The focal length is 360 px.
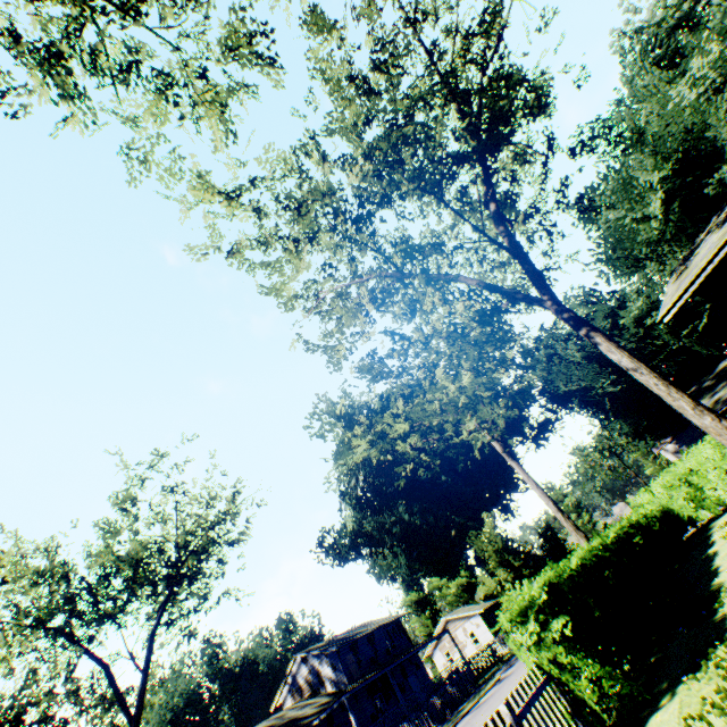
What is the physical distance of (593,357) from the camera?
47.0 m

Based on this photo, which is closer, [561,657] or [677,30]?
[561,657]

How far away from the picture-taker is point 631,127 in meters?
31.5

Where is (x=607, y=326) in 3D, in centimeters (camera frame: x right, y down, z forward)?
(3153, -478, 4703)

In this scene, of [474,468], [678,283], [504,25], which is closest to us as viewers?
[678,283]

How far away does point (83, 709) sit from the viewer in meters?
28.1

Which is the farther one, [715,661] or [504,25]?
[504,25]

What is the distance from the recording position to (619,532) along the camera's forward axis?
43.4ft

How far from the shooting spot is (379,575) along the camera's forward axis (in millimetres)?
43656

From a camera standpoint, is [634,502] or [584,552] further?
[634,502]

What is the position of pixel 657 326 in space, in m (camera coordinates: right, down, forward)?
(34.56, -4.34, 42.78)

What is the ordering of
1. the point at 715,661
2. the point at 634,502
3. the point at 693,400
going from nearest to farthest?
the point at 715,661, the point at 693,400, the point at 634,502

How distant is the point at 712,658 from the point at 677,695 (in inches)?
34.5

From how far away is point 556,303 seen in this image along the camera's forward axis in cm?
1388

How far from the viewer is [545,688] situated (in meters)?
6.26

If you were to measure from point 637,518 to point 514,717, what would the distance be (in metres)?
15.3

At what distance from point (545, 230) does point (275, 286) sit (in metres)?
13.3

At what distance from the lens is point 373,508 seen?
39.9m

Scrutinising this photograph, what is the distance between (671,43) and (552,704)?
4287 centimetres

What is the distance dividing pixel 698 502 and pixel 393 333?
61.7 ft

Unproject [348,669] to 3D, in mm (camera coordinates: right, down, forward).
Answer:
(-1408, 28108, 33375)

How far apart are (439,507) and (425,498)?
2.51 metres

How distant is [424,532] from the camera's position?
34.9 m
